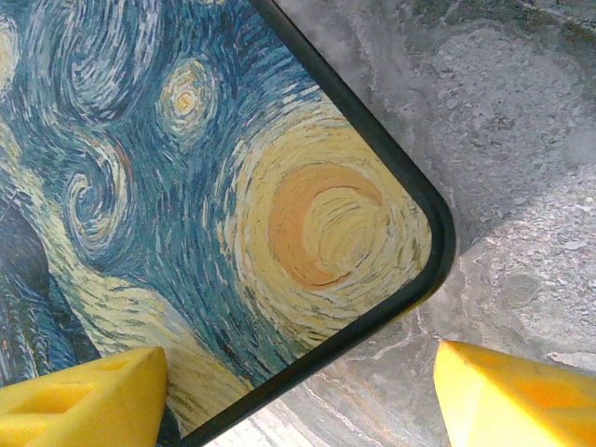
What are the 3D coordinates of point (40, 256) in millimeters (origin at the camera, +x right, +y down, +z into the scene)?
(-85, 11, 118)

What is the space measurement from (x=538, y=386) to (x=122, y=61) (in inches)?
5.23

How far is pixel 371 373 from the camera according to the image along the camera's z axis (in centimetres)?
15.5

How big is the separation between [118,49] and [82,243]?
0.060 meters

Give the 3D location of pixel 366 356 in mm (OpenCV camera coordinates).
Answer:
(29, 57, 156)

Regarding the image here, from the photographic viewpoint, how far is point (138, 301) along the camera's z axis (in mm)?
104

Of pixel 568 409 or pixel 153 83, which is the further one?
pixel 153 83

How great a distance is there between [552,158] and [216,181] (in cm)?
11.7

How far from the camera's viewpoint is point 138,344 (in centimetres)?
10.3

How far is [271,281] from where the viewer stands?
0.094 metres

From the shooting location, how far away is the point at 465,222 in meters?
0.140

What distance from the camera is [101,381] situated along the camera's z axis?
71mm

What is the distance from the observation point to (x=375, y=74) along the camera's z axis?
6.24 inches

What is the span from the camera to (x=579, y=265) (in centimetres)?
12.4

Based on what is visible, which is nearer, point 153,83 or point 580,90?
point 153,83

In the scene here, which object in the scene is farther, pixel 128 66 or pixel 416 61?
pixel 416 61

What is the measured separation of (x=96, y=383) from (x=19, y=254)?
8.1cm

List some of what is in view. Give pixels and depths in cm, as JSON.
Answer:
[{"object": "painted box", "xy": [186, 186], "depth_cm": 10.0}]
